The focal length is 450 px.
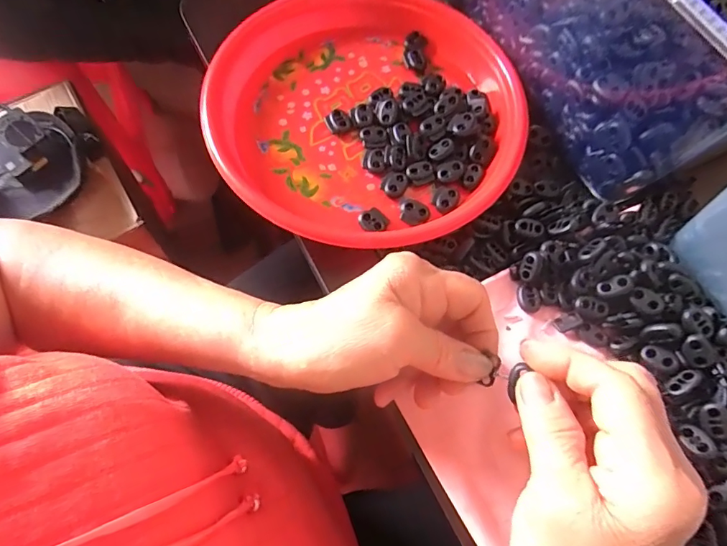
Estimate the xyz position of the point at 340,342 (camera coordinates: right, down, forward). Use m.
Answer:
(-0.012, 0.035, 0.221)

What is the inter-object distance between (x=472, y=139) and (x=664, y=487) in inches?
10.15

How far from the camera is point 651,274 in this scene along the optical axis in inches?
11.78

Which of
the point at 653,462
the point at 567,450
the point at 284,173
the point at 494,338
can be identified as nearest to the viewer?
the point at 653,462

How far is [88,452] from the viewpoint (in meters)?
0.19

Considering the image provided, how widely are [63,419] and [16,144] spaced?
1.839 feet

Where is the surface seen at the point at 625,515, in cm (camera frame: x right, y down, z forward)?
(9.6, 8.9, 16.8)

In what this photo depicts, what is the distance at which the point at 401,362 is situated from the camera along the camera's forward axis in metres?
0.23

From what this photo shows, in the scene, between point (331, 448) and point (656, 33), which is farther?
point (331, 448)

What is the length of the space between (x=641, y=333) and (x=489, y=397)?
106 mm

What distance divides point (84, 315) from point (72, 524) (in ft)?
0.44

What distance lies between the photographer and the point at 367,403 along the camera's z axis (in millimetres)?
810

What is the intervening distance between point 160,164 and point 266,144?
1312 mm

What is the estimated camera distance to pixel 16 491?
0.16 meters

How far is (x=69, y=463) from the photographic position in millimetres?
182

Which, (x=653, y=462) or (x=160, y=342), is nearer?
(x=653, y=462)

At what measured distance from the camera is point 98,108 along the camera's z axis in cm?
82.7

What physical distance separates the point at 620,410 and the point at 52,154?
740 mm

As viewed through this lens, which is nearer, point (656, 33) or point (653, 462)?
point (653, 462)

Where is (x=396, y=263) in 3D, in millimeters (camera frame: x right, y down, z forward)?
(16, -4, 231)

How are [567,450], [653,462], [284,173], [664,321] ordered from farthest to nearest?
[284,173] → [664,321] → [567,450] → [653,462]

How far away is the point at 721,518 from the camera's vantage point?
264 mm

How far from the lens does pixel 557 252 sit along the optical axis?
0.32 metres
